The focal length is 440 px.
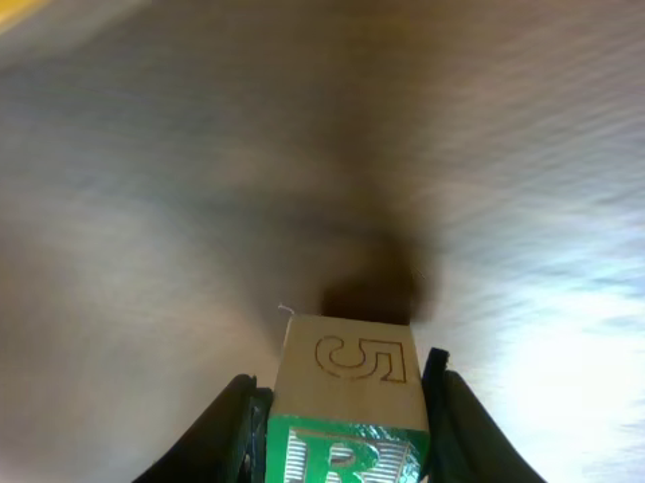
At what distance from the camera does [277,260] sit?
10.8 centimetres

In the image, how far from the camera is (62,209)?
0.376 ft

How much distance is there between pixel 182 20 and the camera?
8.3 cm

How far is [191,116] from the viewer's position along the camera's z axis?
3.64 inches

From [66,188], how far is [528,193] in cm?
10.9

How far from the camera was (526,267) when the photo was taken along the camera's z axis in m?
0.094

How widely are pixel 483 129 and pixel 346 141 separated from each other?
0.086ft

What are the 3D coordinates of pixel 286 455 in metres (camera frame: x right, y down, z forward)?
(-0.006, 0.039, 0.079)

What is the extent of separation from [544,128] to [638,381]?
0.069m

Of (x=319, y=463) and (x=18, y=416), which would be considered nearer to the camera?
(x=319, y=463)

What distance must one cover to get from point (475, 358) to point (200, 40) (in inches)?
3.80

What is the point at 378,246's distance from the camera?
0.325 ft

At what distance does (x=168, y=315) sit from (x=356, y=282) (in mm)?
58

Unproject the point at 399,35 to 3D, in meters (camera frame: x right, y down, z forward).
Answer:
(0.014, -0.036, 0.076)

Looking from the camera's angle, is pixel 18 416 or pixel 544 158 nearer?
pixel 544 158

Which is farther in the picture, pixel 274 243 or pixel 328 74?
pixel 274 243

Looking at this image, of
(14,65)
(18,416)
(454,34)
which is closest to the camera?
(454,34)

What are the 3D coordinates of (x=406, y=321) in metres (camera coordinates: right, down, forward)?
(0.021, 0.020, 0.109)

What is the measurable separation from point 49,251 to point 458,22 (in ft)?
0.395

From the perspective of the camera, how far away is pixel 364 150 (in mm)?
88

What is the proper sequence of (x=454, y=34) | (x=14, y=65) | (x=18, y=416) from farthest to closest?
(x=18, y=416) > (x=14, y=65) > (x=454, y=34)

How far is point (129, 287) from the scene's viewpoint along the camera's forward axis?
0.408ft

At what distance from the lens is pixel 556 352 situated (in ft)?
0.341
